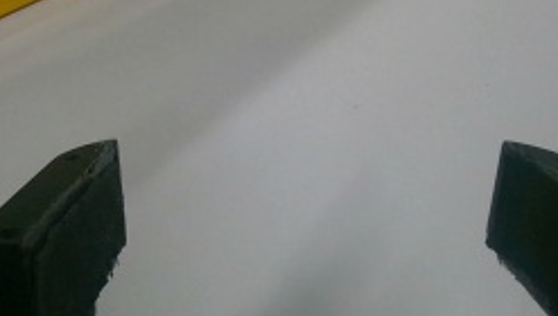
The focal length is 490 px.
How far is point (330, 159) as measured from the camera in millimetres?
205

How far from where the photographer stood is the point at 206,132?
0.204 m

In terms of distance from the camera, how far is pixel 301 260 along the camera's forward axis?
176 millimetres

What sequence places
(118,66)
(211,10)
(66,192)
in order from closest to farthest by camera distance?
(66,192), (118,66), (211,10)

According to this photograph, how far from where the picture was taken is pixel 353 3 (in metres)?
0.272

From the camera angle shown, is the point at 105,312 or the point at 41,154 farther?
the point at 41,154

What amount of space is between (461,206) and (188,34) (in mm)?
148

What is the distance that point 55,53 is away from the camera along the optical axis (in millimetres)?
219

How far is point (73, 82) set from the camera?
21.0 cm

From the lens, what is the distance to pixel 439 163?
0.212m

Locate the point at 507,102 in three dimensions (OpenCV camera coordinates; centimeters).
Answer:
(11.1, -2.7, 24.0)

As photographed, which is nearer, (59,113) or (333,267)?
(333,267)

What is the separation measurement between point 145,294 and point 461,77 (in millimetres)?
182

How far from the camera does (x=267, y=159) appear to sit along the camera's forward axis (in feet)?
0.658

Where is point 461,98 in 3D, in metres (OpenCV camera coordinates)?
(0.088, -0.029, 0.238)

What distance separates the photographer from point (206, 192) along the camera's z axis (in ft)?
0.615

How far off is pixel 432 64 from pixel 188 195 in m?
0.144

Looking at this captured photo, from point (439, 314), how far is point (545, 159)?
102mm

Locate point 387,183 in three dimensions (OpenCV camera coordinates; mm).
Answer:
(44, 10, 202)

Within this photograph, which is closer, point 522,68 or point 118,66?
point 118,66

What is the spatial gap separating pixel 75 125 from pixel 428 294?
0.150 metres

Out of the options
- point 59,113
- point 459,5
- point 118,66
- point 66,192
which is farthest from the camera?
point 459,5

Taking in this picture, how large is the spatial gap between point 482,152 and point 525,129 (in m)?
0.030
